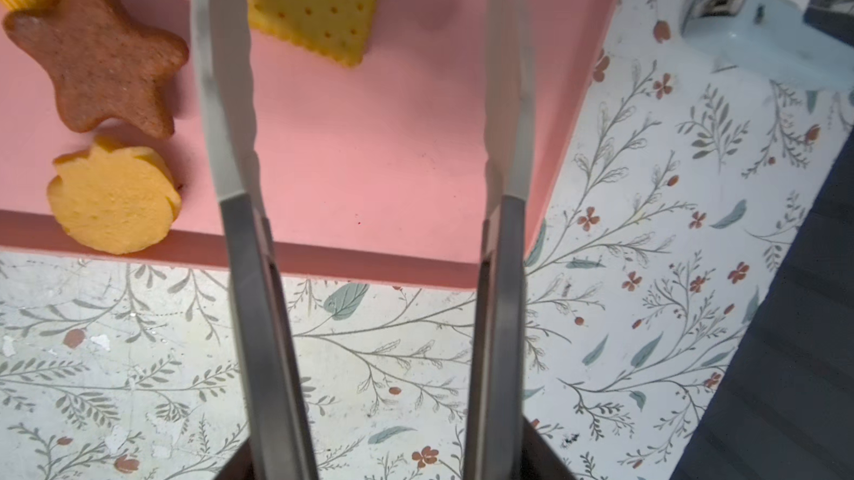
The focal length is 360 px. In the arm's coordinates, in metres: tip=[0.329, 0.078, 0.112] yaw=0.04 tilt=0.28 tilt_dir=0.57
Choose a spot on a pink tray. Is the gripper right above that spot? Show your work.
Pink tray: pixel (370, 136)
Spot straight below the gripper: (358, 277)
Gap right in the picture ~ 0.008 m
Gap up in the picture ~ 0.062 m
Picture right, in the arm's axes = (cos(yaw), sin(yaw)) = (cos(0.04), sin(0.04)) = (0.999, 0.040)
Picture up, in the arm's axes = (-sin(yaw), cos(yaw)) = (-0.040, 0.999)
Move = gap right * picture right + gap up * picture up = 0.008 * (0.999, 0.040) + 0.062 * (-0.040, 0.999) = (0.006, 0.062) m
Target = tip + move = (0.329, 0.078) + (0.006, 0.062) = (0.335, 0.140) m
Distance to move = sqrt(0.006**2 + 0.062**2) = 0.062 m
Lined up (within 0.02 m)? 0.062 >= 0.02, so no
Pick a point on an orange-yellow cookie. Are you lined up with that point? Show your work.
Orange-yellow cookie: pixel (114, 199)
Spot straight below the gripper: (358, 277)
Gap right in the picture ~ -0.092 m
Gap up in the picture ~ 0.043 m
Picture right, in the arm's axes = (cos(yaw), sin(yaw)) = (cos(0.04), sin(0.04)) = (0.999, 0.040)
Picture up, in the arm's axes = (-sin(yaw), cos(yaw)) = (-0.040, 0.999)
Move = gap right * picture right + gap up * picture up = -0.092 * (0.999, 0.040) + 0.043 * (-0.040, 0.999) = (-0.094, 0.039) m
Target = tip + move = (0.329, 0.078) + (-0.094, 0.039) = (0.235, 0.117) m
Distance to move = sqrt((-0.094)**2 + 0.039**2) = 0.102 m
Lined up (within 0.02 m)? 0.102 >= 0.02, so no
